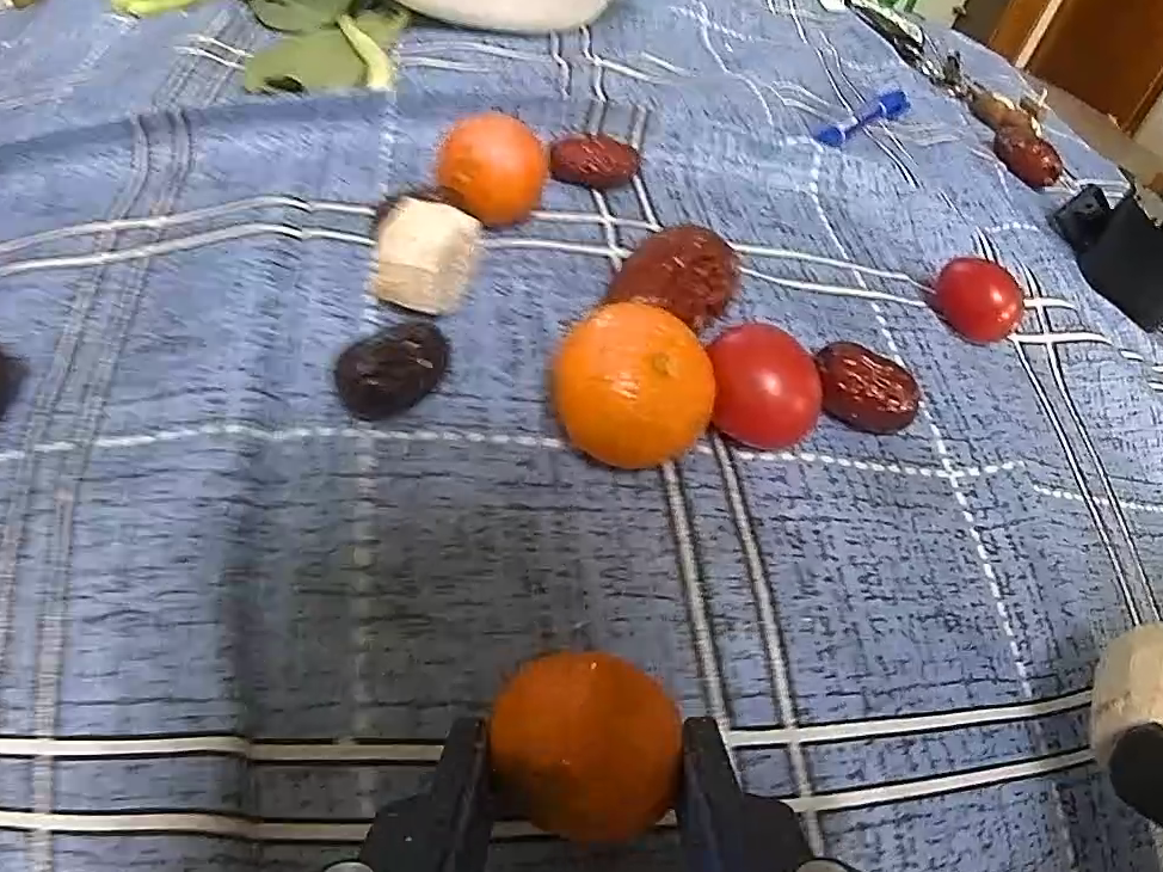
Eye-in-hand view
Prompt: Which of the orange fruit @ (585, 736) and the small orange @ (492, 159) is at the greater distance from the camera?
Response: The small orange is the more distant one.

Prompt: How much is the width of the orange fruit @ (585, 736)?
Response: 29 mm wide.

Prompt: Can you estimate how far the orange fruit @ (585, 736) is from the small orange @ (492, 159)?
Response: Looks like 154 mm.

